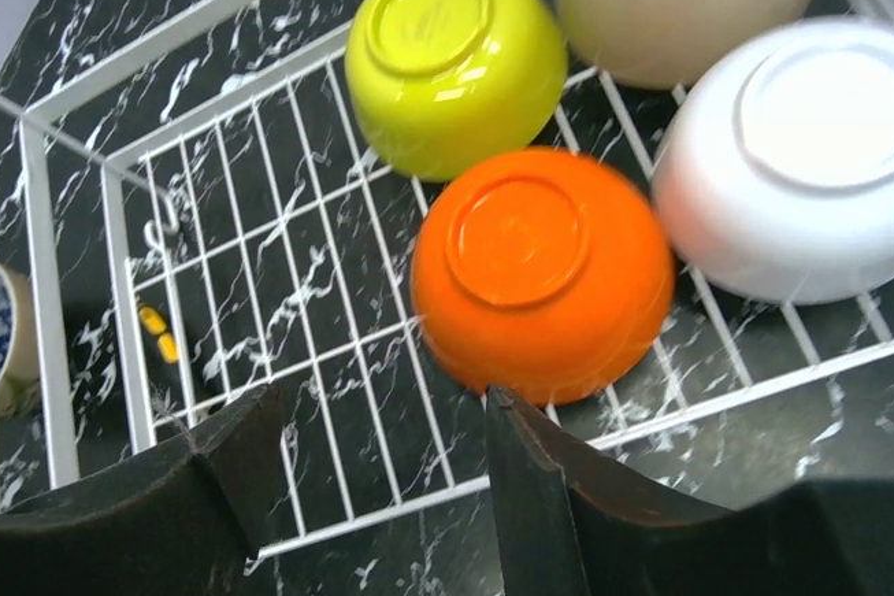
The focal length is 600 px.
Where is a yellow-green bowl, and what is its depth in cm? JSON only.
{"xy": [457, 76], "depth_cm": 25.9}
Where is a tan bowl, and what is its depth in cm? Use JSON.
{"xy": [670, 21], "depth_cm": 24.9}
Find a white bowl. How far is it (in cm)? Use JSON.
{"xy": [820, 158], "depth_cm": 19.7}
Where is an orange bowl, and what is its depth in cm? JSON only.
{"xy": [542, 267], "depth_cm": 22.0}
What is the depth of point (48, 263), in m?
0.303
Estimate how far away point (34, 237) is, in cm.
30.1
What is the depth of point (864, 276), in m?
0.218
